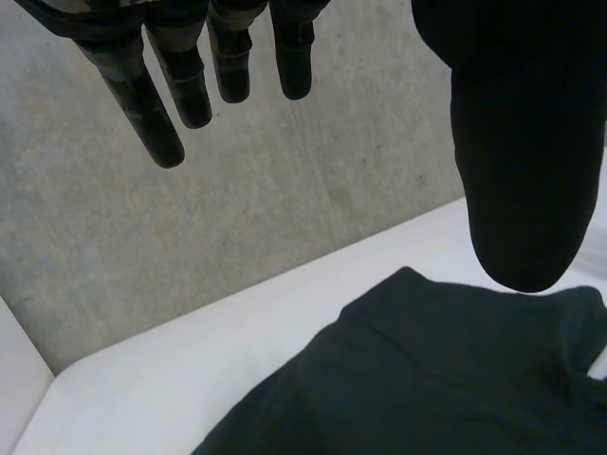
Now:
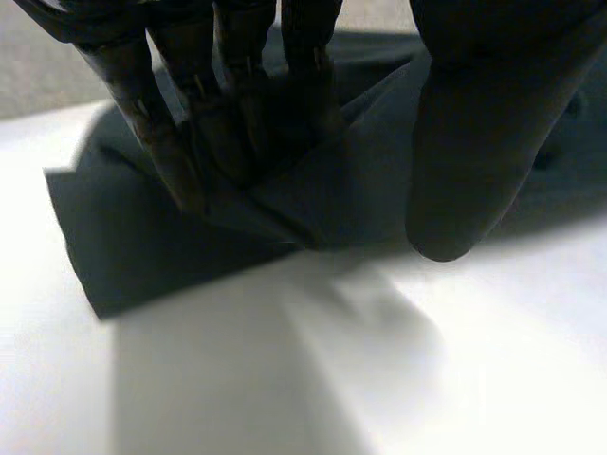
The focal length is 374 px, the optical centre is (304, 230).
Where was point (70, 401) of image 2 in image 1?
out of view
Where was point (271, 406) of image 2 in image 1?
out of view
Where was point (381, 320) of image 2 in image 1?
out of view
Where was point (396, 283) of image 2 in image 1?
out of view
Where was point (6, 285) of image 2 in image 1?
out of view
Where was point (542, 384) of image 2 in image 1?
out of view
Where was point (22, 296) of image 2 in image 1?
out of view
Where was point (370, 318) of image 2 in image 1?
out of view
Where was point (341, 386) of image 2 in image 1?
out of view
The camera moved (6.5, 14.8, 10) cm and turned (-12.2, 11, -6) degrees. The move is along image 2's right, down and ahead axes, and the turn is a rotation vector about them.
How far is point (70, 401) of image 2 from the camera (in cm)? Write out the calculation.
Match in image 1: out of view, so can't triangulate
Depth by eye ≈ 22.8 cm
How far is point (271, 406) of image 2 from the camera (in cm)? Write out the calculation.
Match in image 1: out of view, so can't triangulate
Depth by eye ≈ 22.2 cm
